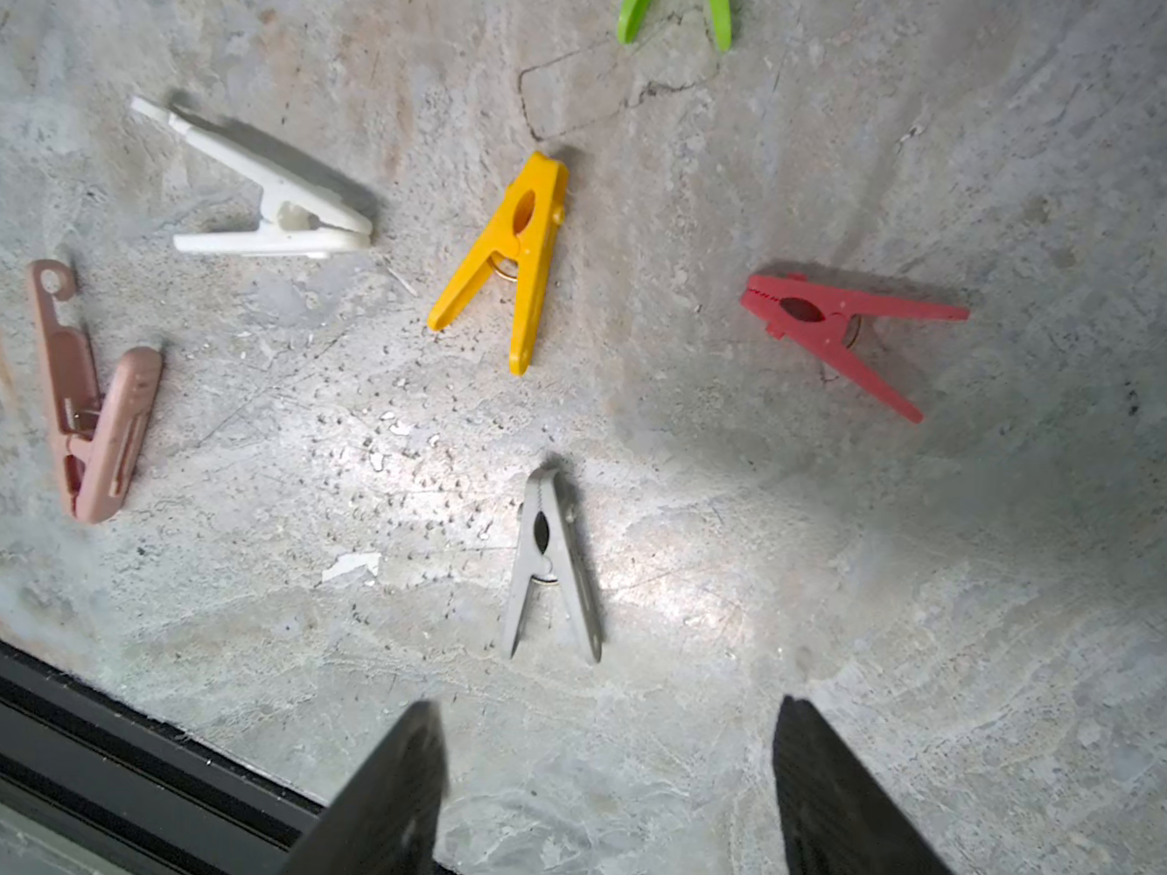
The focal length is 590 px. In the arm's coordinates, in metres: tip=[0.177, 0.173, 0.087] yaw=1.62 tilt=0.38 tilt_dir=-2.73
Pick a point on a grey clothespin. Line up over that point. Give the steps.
Grey clothespin: at (551, 567)
Spot straight below the gripper: (640, 544)
Error right in the image ≈ -0.026 m
Error up in the image ≈ -0.007 m
Image right, in the arm's axes = (cos(yaw), sin(yaw)) = (cos(1.62), sin(1.62)) = (-0.049, 0.999)
Image up, in the arm's axes = (-sin(yaw), cos(yaw)) = (-0.999, -0.049)
Move = error right × image right + error up × image up = -0.026 × (-0.049, 0.999) + (-0.007) × (-0.999, -0.049) = (0.008, -0.026) m
Goal = tip + move = (0.177, 0.173) + (0.008, -0.026) = (0.185, 0.147) m
Distance to move = √(0.008² + (-0.026)²) = 0.027 m
Already lined up (within 0.02 m)? 0.027 ≥ 0.02, so no
